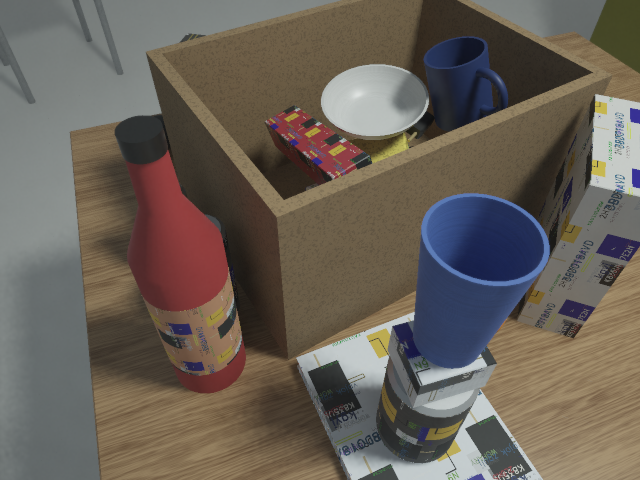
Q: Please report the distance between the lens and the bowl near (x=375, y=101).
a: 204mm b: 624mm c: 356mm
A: b
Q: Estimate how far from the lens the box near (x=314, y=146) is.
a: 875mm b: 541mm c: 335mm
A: b
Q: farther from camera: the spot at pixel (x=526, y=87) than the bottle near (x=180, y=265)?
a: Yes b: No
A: a
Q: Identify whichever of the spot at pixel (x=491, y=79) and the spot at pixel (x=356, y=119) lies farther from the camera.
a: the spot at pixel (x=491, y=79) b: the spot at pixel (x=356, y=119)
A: b
